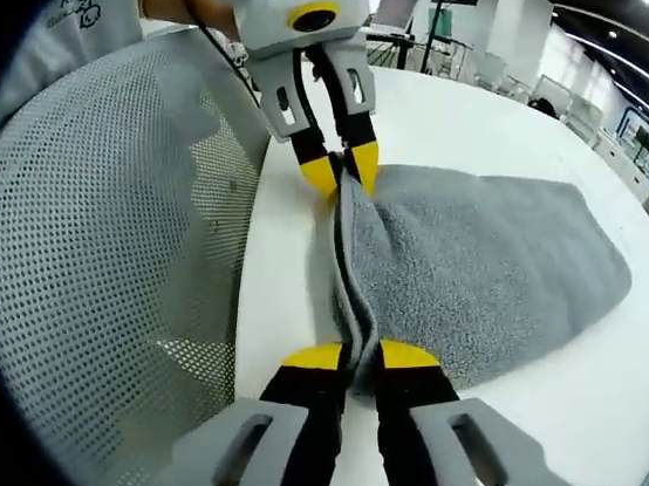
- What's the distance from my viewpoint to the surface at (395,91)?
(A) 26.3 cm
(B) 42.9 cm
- B
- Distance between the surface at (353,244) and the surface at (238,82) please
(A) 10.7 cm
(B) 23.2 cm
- B
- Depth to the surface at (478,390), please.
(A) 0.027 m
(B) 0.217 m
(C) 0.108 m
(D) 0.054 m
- C
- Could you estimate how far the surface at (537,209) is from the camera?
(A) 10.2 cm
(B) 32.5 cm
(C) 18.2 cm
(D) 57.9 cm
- C
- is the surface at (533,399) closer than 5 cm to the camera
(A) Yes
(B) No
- B
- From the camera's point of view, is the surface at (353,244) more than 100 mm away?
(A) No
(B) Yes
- B
